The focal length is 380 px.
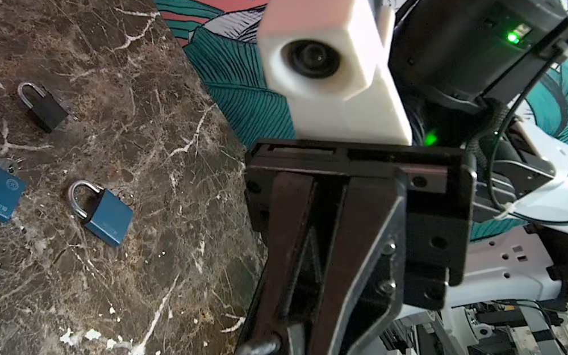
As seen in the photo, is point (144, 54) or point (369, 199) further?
point (144, 54)

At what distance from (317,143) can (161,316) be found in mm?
302

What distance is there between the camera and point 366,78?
12.4 centimetres

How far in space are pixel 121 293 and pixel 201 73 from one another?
48.4 cm

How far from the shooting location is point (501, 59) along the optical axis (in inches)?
7.84

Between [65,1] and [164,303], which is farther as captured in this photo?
[65,1]

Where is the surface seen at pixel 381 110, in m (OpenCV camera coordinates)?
(0.038, -0.026, 0.159)

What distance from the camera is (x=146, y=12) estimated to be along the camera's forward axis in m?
0.59

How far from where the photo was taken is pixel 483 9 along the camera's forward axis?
0.19 metres

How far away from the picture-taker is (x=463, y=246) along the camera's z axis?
6.89 inches

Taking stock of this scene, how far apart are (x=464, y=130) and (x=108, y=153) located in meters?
0.35

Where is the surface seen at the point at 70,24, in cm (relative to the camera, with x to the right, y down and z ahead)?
(-26.7, -17.9, 43.7)

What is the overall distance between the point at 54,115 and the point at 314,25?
0.34m

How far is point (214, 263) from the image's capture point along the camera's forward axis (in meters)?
0.51

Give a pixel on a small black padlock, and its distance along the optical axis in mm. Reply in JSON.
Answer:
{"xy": [46, 109], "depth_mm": 351}

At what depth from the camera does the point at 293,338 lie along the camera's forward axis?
0.12 m

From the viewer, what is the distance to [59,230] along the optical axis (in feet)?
1.08

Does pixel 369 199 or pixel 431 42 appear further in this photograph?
pixel 431 42
